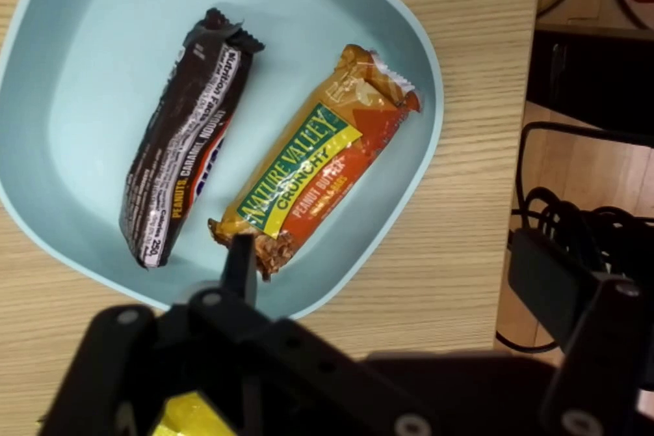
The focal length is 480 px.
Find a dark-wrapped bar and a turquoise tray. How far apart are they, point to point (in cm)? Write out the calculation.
Dark-wrapped bar: at (189, 143), depth: about 21.4 cm
Turquoise tray: at (89, 110), depth: about 23.6 cm
Offset across the image: about 5.8 cm
Depth offset = 23.6 - 21.4 = 2.2 cm
Total distance = sqrt(offset across the image^2 + depth offset^2) = sqrt(5.8^2 + 2.2^2) = 6.2 cm
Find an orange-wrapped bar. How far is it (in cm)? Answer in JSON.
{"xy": [316, 157], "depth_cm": 21.9}
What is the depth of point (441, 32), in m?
0.227
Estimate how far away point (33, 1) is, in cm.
19.8
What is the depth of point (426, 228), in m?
0.266
